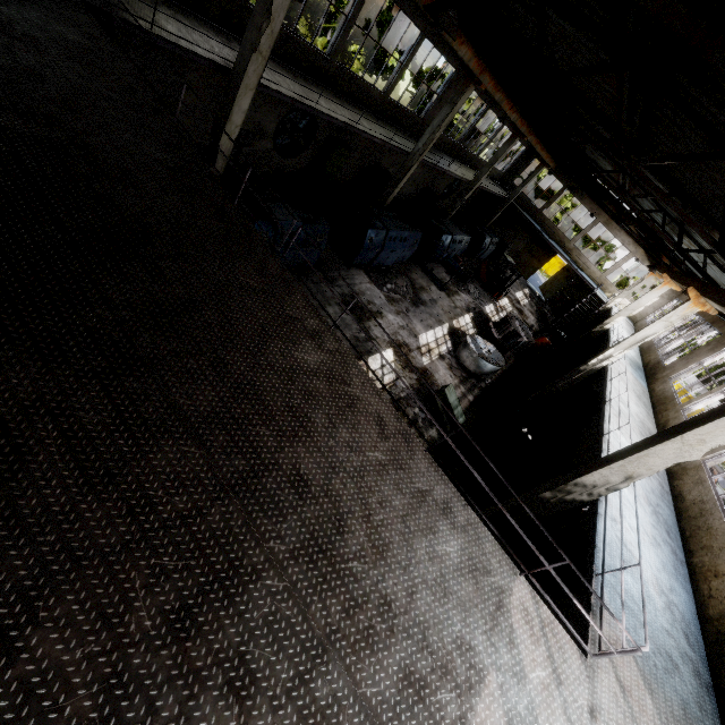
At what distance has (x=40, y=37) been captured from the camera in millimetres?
5164

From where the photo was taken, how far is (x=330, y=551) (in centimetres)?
321

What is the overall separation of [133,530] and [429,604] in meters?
2.70

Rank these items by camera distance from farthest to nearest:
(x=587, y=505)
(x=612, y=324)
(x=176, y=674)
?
(x=612, y=324) > (x=587, y=505) > (x=176, y=674)

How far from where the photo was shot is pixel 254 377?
12.6 ft

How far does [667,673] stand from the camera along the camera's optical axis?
505 cm

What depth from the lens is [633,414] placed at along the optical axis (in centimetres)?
1273

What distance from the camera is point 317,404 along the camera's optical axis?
4.15 m

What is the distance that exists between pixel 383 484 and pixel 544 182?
41327 mm

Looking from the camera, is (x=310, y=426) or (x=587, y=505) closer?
(x=310, y=426)

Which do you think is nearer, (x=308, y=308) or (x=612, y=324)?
(x=308, y=308)

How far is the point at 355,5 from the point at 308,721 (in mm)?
17828

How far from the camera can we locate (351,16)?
12.7 meters

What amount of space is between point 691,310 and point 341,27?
1607cm

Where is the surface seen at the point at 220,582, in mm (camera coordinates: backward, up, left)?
(-2586, -1572, 1014)

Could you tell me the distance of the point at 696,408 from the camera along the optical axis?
1330 centimetres

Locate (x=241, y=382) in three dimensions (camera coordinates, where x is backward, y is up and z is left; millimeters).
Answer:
(-3715, -203, 1236)

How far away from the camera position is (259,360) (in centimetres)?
403

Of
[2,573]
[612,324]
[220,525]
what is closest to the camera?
[2,573]

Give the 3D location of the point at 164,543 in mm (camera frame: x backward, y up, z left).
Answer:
(-2531, -1262, 1380)

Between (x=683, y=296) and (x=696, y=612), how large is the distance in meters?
30.7

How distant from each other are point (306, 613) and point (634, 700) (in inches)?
179

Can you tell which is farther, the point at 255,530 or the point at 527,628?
the point at 527,628
